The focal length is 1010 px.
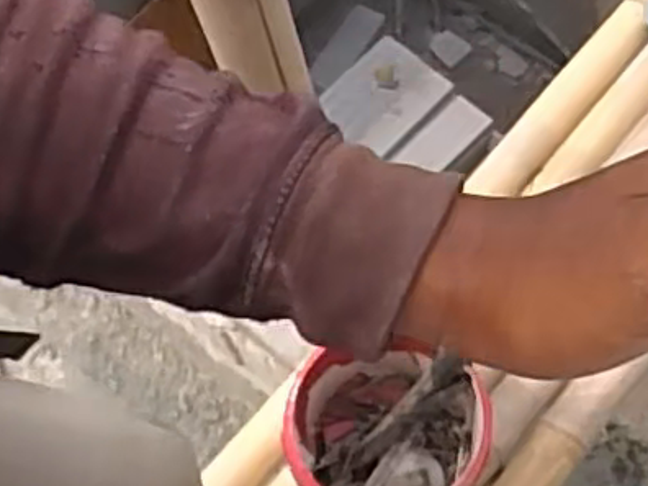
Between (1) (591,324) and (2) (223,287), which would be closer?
(1) (591,324)

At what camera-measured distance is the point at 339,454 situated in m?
1.073

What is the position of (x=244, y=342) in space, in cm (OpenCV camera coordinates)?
(-10.0, 12.7, 130.0)

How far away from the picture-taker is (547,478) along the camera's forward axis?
1.069 metres

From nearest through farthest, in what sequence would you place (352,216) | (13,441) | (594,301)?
(594,301)
(352,216)
(13,441)

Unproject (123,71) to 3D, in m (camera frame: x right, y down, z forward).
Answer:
(-0.060, -0.051, 0.305)

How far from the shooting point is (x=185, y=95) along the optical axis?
0.304 m

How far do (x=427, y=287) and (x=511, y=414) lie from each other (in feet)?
2.831

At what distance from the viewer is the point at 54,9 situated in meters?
0.309

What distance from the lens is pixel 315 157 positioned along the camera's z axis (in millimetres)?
292

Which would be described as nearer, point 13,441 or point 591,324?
point 591,324

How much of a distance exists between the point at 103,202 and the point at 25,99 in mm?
37

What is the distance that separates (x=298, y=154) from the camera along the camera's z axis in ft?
0.958

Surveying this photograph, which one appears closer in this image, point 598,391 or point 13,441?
point 13,441

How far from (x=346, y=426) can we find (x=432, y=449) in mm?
98

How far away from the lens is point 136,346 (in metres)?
1.877

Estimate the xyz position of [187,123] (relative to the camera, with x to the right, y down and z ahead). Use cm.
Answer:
(-4.0, -3.5, 29.8)

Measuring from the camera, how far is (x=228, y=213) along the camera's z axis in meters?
0.294

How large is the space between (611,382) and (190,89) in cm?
87.4

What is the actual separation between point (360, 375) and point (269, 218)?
83.1 cm

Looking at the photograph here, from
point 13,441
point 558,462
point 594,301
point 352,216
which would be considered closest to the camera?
point 594,301

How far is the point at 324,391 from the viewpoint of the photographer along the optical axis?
3.695 ft

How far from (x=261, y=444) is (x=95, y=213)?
855 millimetres
